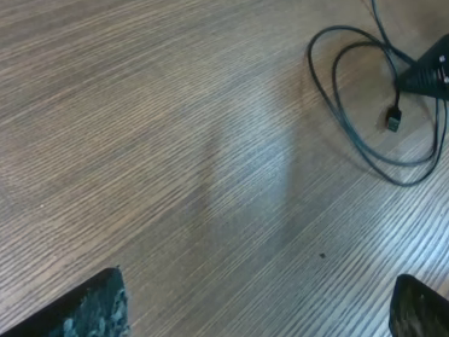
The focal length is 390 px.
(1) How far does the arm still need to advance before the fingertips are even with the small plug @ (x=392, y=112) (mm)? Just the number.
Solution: 332
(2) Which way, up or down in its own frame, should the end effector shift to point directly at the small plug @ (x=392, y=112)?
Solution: down
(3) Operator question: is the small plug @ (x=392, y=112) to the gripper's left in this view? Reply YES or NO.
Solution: NO.
